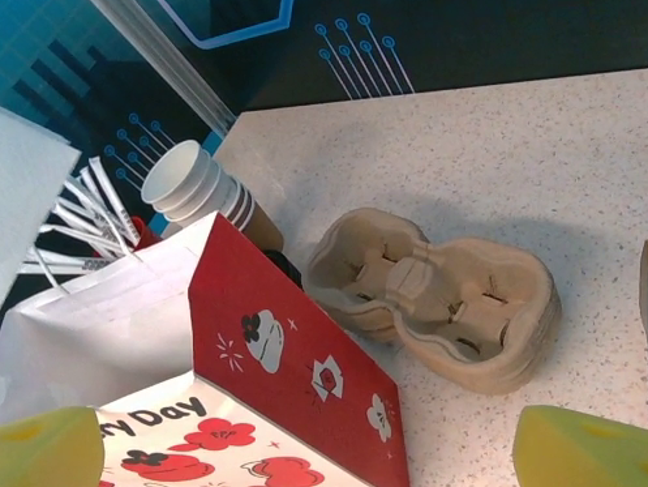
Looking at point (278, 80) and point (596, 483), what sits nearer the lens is point (596, 483).
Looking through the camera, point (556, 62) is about 22.7 inches away.
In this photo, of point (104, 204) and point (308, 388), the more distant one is point (104, 204).
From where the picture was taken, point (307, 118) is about 32.5 inches away.
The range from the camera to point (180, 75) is 35.9 inches.
